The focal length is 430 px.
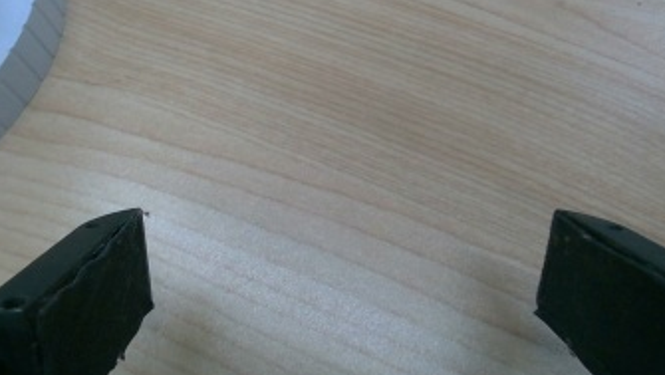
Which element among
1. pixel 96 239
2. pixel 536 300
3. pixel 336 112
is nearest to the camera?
pixel 96 239

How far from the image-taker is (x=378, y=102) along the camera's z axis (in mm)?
137

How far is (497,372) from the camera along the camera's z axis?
0.103 metres

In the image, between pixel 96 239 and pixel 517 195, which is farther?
pixel 517 195

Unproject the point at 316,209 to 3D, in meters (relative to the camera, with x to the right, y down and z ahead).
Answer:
(-0.005, 0.006, 0.121)

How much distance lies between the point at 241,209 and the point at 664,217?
115mm

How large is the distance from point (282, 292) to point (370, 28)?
9.5 cm

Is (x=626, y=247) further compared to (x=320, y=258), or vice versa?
(x=320, y=258)

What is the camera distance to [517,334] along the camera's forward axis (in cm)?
10.7

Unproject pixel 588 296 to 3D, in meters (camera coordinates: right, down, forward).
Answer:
(0.045, 0.019, 0.079)

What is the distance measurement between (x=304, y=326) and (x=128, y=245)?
0.049 meters

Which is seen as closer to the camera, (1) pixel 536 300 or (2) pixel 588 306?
(2) pixel 588 306

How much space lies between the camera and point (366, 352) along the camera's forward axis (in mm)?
104

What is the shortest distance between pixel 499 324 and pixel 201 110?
0.344 ft

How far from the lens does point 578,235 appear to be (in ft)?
0.264

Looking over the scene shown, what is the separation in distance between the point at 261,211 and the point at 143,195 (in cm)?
3.5

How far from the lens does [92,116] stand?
134mm

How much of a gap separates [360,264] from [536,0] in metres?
0.116

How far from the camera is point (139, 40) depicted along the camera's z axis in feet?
0.485

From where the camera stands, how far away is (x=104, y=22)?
0.152 m

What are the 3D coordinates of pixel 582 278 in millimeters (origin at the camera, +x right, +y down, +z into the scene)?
(45, 16, 80)

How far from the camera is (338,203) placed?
4.79 inches

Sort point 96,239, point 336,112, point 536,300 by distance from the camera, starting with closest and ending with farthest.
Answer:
point 96,239 < point 536,300 < point 336,112
